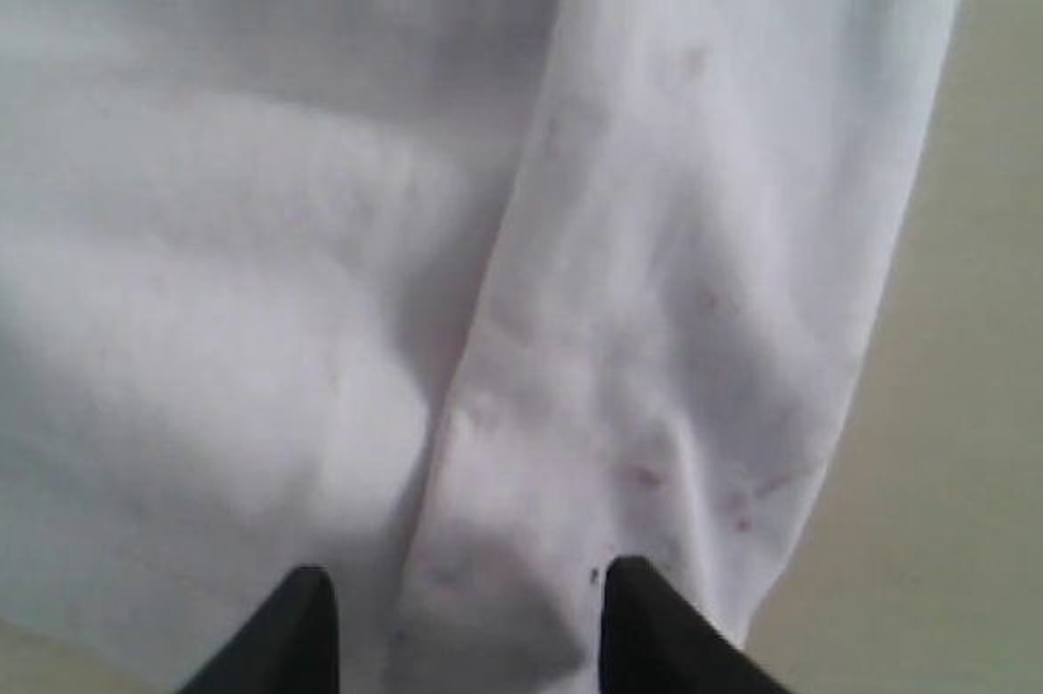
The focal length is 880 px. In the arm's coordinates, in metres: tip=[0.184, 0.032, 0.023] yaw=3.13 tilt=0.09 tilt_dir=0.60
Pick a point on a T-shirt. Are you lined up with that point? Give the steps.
T-shirt: at (507, 626)
Spot straight below the gripper: (486, 548)
Gap right in the image ≈ 0.004 m
Gap up in the image ≈ -0.014 m
Image right, in the arm's axes = (cos(yaw), sin(yaw)) = (cos(3.13), sin(3.13)) = (-1.000, 0.012)
Image up, in the arm's axes = (-sin(yaw), cos(yaw)) = (-0.012, -1.000)
Move = gap right · image right + gap up · image up = 0.004 · (-1.000, 0.012) + (-0.014) · (-0.012, -1.000) = (-0.004, 0.014) m
Goal = tip + move = (0.184, 0.032) + (-0.004, 0.014) = (0.180, 0.046) m
Length of the move = √((-0.004)² + 0.014²) = 0.015 m
Lined up (within 0.02 m)? 0.015 < 0.02, so yes
